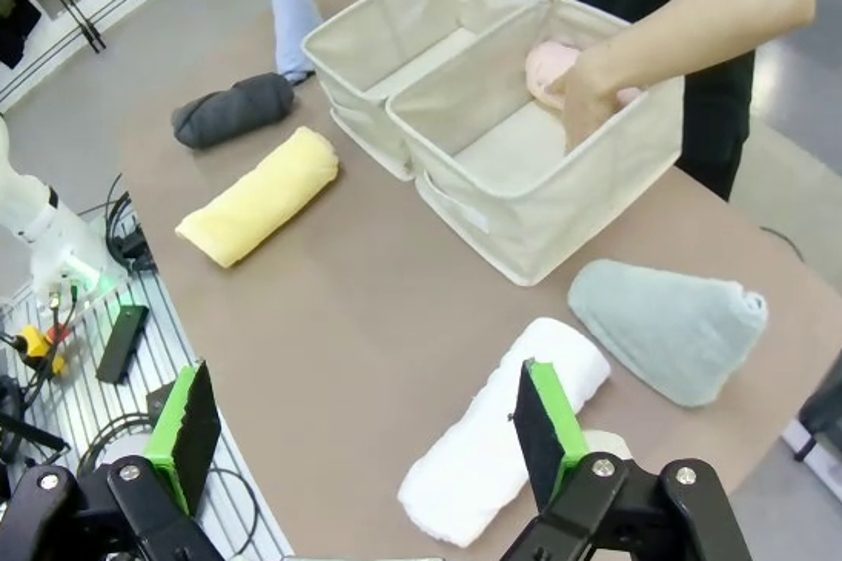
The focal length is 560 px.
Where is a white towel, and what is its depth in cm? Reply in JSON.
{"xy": [470, 474], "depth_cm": 41.5}
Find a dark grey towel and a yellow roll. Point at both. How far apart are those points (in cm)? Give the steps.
Dark grey towel: at (258, 100), depth ≈ 85.9 cm
Yellow roll: at (235, 223), depth ≈ 70.0 cm
Offset across the image ≈ 19.5 cm
Depth offset = 85.9 - 70.0 = 15.9 cm
Total distance = √(offset across the image² + depth offset²) = √(19.5² + 15.9²) = 25.2 cm
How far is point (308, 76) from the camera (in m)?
0.946
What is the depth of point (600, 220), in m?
0.562
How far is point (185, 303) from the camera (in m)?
0.733
